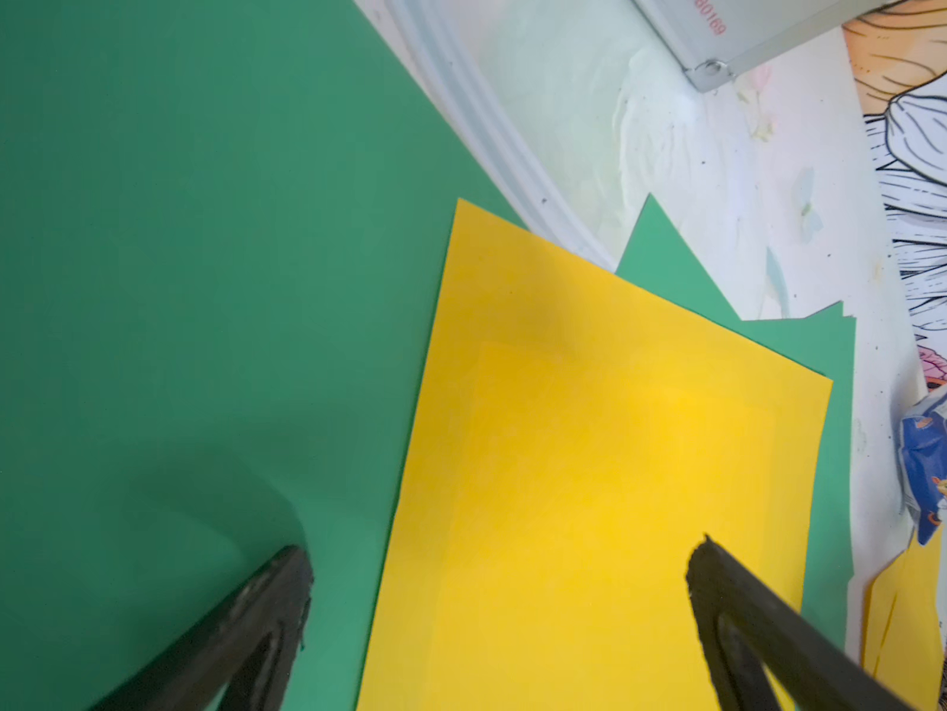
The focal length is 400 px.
Distance from the fingertips to the yellow paper at pixel x=617, y=431: 7.8 cm.
Projected onto the approach axis, the distance from the fingertips to the green sheet at pixel x=660, y=265 comes to 10.4 cm.
The left/right gap between the gripper fingers and the green sheet at pixel x=660, y=265 measures 6.7 cm to the right.
In the end effector frame, the vertical misalignment between the approach axis and the green sheet at pixel x=660, y=265 is 3.9 cm up.
